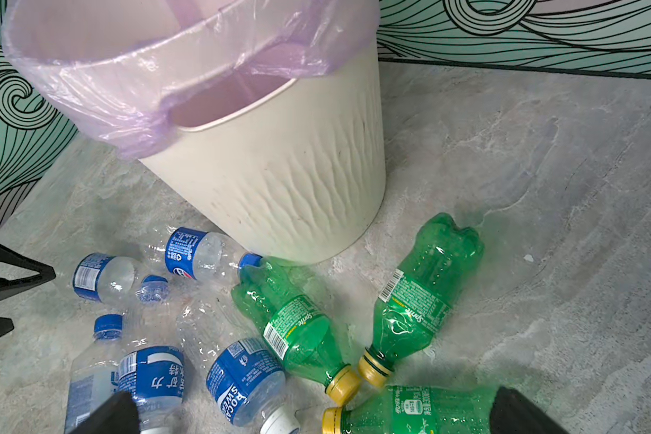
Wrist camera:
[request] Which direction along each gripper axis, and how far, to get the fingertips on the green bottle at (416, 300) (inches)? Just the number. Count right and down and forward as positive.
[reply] [3.7, 4.9, 7.3]
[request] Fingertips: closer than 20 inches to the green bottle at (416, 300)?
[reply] Yes.
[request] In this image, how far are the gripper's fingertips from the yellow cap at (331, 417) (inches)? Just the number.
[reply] 9.5
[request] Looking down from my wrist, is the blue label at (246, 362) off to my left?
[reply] Yes.
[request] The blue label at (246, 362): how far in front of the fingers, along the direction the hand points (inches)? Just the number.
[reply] 6.8
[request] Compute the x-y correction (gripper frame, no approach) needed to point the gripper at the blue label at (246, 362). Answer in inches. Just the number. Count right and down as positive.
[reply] [-2.2, 7.1]
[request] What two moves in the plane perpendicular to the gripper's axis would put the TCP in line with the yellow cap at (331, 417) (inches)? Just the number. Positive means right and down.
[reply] [0.7, 7.8]
